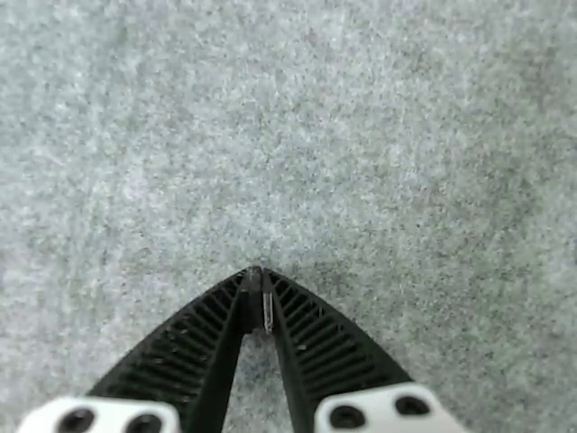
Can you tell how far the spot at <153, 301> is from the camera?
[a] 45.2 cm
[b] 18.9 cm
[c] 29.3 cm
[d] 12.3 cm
d

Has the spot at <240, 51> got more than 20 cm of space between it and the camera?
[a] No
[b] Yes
a

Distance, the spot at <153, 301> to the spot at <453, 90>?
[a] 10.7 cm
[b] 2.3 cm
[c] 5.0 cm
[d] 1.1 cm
a

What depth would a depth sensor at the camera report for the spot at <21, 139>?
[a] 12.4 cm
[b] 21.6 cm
a

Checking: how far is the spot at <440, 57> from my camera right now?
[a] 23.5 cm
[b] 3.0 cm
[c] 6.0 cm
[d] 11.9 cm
d

